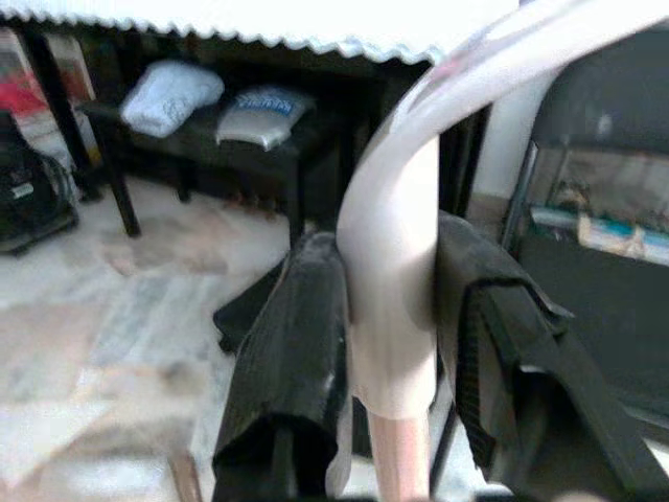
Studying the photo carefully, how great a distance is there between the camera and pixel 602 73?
60.9cm

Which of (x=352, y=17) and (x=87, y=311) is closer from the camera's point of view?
(x=352, y=17)

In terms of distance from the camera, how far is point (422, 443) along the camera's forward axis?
11.9 centimetres

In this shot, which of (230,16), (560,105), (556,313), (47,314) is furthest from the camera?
(47,314)

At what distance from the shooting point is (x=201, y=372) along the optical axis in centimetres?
94.6

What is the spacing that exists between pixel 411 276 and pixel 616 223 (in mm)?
1192

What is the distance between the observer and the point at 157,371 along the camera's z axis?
3.101 feet

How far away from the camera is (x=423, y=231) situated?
0.258 ft

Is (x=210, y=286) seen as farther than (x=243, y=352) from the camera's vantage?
Yes

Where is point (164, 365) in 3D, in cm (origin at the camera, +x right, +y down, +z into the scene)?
(-38.4, 27.0, 95.8)

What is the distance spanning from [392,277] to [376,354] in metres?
0.022

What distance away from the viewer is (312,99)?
0.987 m

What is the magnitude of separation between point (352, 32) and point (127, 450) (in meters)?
0.895

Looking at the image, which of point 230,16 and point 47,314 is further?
point 47,314

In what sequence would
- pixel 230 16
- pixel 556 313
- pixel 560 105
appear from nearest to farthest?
pixel 556 313 → pixel 560 105 → pixel 230 16

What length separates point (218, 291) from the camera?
1.144 meters

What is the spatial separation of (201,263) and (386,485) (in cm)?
117.7

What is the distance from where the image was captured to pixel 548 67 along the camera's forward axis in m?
0.069

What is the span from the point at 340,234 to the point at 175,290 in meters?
1.153

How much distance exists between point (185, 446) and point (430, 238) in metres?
0.892

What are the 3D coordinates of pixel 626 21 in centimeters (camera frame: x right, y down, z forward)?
(4.5, -3.4, 6.5)

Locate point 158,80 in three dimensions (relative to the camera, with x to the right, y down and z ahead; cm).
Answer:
(-41.5, -39.1, 99.6)

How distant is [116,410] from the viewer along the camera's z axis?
872 millimetres
